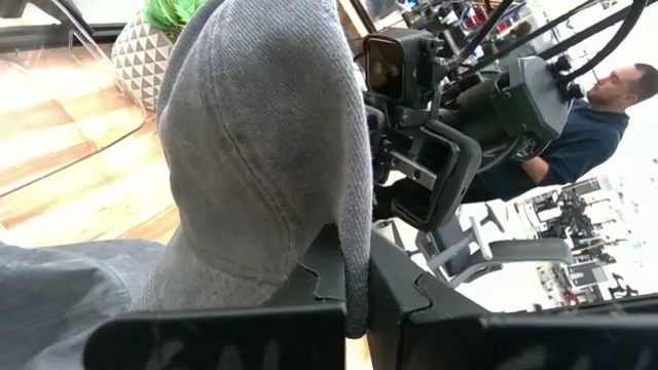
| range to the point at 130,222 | 42.1 centimeters |
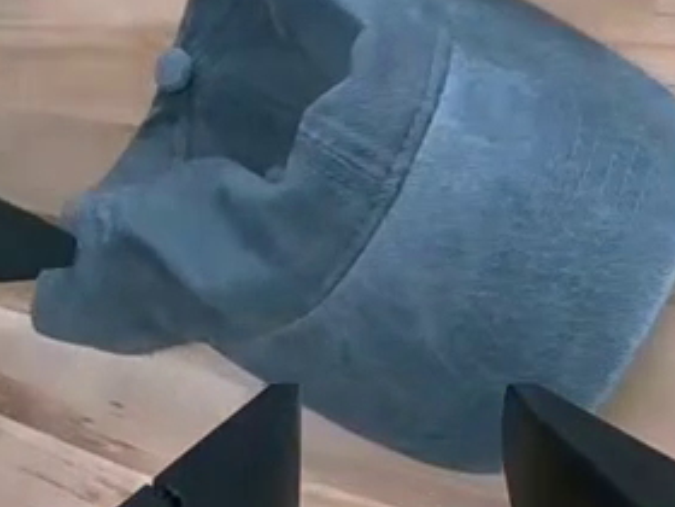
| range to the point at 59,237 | 26.4 centimeters |
